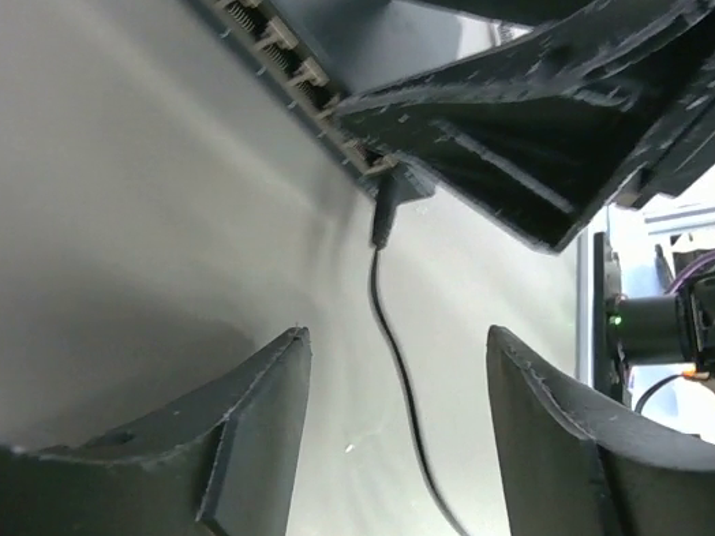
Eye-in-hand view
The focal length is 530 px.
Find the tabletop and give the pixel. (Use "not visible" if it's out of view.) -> (115,216)
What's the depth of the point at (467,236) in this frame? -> Looks like 27.9 cm.
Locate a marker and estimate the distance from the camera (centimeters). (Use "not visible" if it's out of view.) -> not visible
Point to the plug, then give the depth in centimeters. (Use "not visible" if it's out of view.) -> (389,191), 19.3 cm
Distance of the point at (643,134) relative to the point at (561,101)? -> Just about 2.5 cm.
